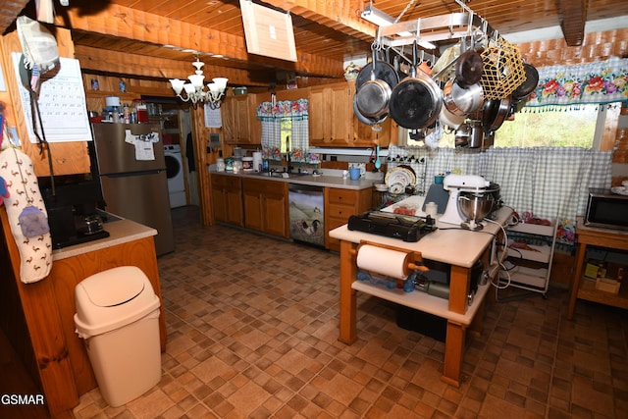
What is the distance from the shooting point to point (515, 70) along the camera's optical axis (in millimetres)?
1968

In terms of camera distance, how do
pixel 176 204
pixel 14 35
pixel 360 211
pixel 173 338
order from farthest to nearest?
pixel 176 204 > pixel 360 211 > pixel 173 338 > pixel 14 35

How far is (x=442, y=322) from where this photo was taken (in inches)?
94.9

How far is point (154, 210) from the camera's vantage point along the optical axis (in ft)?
13.1

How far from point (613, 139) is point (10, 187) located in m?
4.04

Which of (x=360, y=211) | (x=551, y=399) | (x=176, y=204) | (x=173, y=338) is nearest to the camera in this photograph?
(x=551, y=399)

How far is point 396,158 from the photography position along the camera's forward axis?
12.7 ft

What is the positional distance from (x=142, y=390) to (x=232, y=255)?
225cm

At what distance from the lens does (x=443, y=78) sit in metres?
2.22

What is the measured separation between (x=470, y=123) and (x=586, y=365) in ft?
5.79

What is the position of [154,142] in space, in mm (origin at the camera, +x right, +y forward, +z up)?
(-1827, 3848, 765)

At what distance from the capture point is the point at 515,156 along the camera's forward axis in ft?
10.4

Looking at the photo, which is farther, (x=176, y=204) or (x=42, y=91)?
(x=176, y=204)

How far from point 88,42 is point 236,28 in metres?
1.47

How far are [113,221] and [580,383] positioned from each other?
10.6 ft

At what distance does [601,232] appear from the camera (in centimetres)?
243

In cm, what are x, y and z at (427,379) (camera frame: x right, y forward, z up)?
(69, 206, -104)

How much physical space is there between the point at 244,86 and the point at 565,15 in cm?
425

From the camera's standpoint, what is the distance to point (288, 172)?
487 cm

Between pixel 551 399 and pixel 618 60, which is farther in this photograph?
pixel 618 60

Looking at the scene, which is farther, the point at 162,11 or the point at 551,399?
the point at 162,11

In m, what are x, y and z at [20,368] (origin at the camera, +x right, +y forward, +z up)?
(-1.92, 2.20, -1.04)

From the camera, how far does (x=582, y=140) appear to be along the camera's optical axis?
2938 mm
